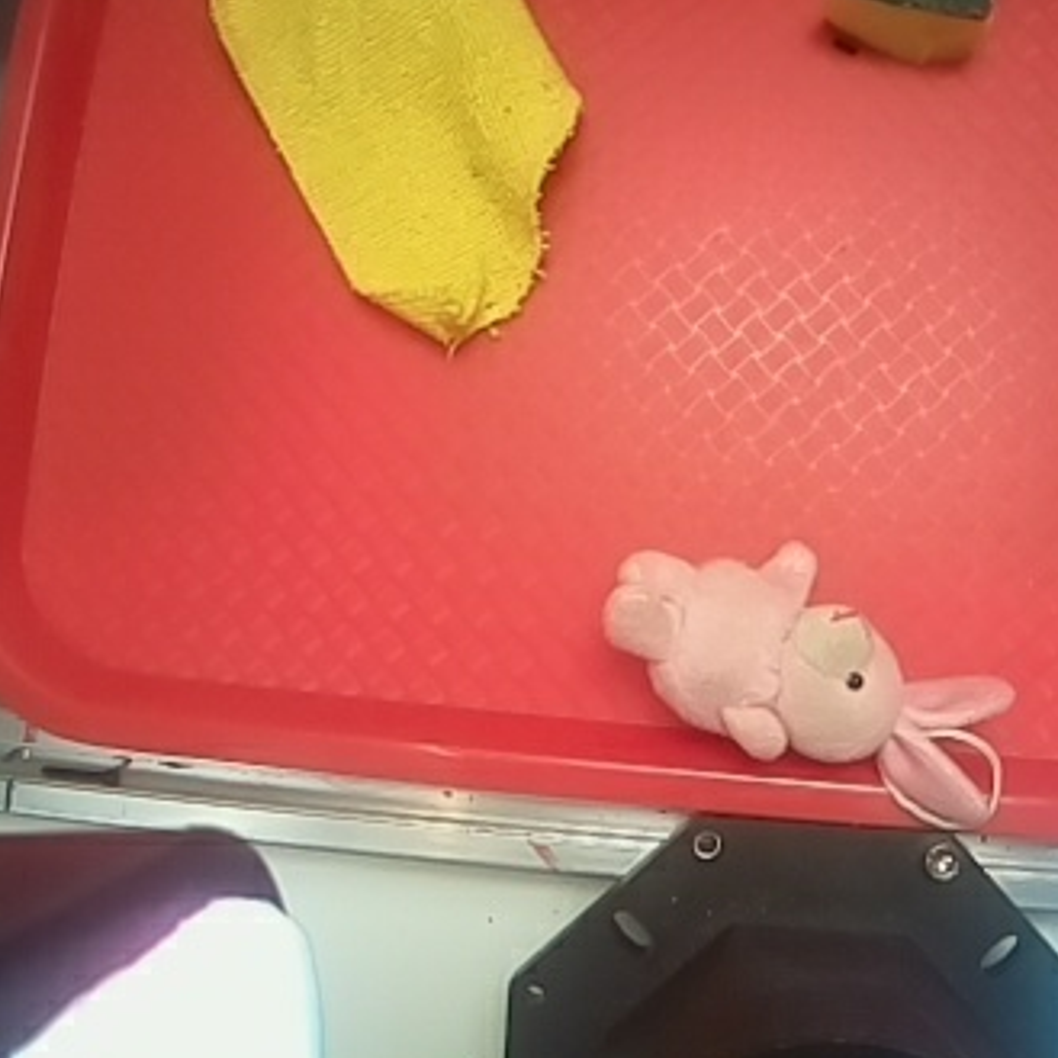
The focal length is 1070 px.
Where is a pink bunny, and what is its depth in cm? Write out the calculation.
Position in the image: (763, 670)
Endpoints: (770, 758), (850, 612)
Apparent size = √((850 − 770)² + (758 − 612)²) = 166 px
Real size ≈ 4.2 cm
Distance = focal length × real size ÷ apparent size = 1070 × 4.2 ÷ 166 = 27.1 cm
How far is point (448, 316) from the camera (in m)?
0.296
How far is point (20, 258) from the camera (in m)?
0.299
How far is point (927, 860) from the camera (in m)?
0.272
